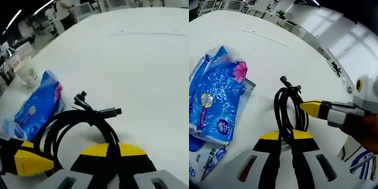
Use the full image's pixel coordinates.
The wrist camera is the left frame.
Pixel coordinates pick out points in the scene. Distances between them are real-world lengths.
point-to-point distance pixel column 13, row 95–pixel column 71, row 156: 37.7 centimetres
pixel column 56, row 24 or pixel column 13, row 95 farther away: Pixel column 56, row 24
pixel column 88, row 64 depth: 30.0 centimetres
